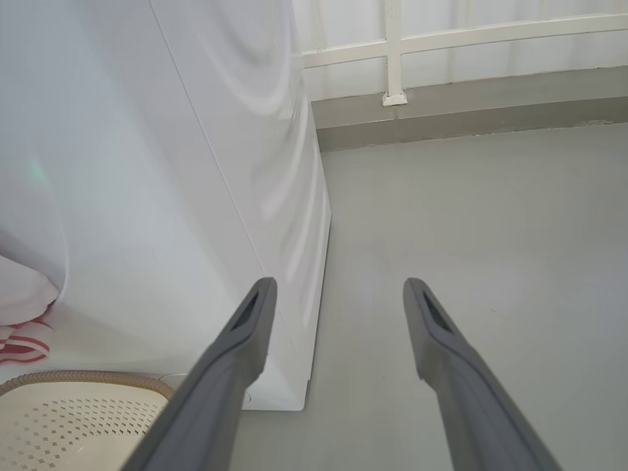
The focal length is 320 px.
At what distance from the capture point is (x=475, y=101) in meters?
0.881

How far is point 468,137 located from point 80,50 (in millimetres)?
924

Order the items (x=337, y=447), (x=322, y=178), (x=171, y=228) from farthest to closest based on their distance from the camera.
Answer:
(x=322, y=178) > (x=337, y=447) > (x=171, y=228)

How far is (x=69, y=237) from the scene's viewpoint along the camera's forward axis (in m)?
0.219

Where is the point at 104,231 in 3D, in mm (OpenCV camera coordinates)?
(-136, -3, 212)

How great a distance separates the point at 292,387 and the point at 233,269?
0.628 ft

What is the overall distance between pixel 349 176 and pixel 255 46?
0.550m

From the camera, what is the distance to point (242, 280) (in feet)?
0.839

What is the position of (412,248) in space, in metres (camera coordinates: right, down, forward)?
(0.188, 0.026, 0.608)

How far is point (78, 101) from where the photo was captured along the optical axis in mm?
153

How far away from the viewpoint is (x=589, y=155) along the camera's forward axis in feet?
2.309

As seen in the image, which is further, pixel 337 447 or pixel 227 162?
pixel 337 447

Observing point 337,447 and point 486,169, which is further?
point 486,169

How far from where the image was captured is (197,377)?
68 mm

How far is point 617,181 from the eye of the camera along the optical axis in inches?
24.56

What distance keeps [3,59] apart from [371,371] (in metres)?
0.467

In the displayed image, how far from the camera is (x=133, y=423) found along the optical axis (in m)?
0.414

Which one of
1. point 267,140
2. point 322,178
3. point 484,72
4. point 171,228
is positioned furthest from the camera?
point 484,72

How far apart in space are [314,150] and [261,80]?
245mm

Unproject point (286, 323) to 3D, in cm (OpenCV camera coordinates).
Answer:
(-3.0, 9.5, 34.9)

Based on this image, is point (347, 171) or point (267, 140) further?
point (347, 171)

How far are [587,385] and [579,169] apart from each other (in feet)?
1.688

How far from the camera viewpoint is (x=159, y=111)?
0.558 ft
